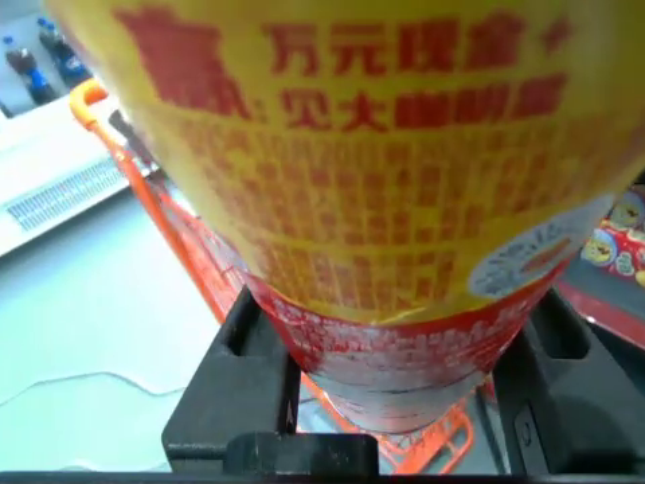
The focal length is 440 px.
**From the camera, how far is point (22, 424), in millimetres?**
It's roughly 1456 millimetres from the lens.

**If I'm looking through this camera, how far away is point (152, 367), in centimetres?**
151.9 centimetres from the camera.

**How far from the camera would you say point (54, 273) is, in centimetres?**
Close to 179.0 centimetres.

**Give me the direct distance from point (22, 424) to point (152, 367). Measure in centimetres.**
That's roughly 41.4 centimetres.

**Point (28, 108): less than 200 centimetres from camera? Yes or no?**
yes

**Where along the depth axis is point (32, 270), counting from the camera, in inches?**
It's 71.2 inches away.

